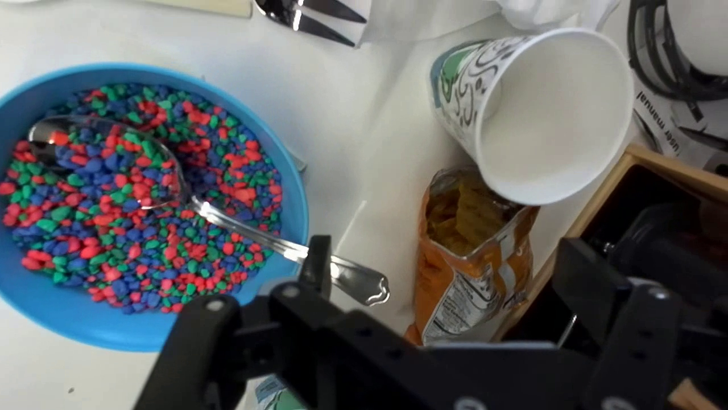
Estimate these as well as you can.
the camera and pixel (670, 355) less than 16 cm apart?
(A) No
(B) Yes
(B) Yes
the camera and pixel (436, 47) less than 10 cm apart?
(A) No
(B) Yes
(A) No
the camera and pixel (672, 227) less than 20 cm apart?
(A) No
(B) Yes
(A) No
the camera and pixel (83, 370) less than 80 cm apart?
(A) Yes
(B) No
(A) Yes
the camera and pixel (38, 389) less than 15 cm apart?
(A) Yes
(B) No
(B) No
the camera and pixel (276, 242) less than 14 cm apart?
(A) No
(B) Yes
(A) No
